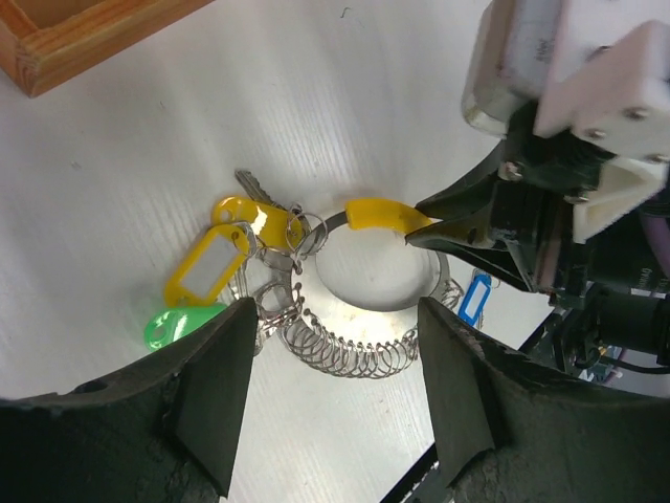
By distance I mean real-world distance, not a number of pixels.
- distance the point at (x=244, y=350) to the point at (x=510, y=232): 4 inches
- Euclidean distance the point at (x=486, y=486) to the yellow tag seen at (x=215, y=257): 6 inches
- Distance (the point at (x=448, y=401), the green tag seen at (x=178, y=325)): 5 inches
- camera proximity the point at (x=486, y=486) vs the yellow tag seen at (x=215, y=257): The point at (x=486, y=486)
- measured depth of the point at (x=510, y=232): 6 inches
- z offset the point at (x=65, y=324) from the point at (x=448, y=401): 2 inches
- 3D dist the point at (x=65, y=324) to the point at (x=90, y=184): 2 inches
